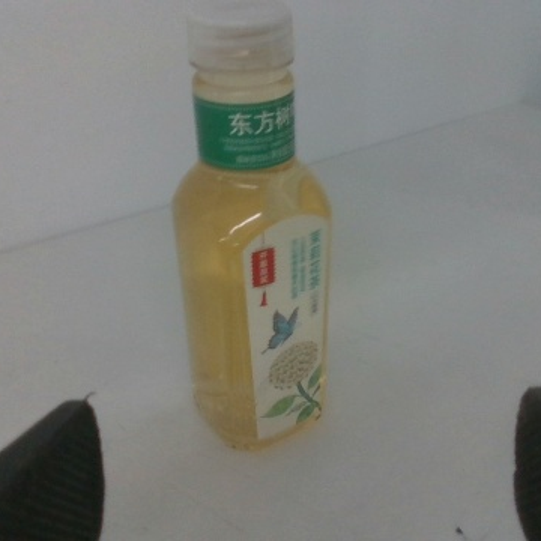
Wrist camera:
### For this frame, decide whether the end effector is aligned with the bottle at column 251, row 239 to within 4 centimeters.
yes

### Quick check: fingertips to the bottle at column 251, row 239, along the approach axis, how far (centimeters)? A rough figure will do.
about 16 centimeters

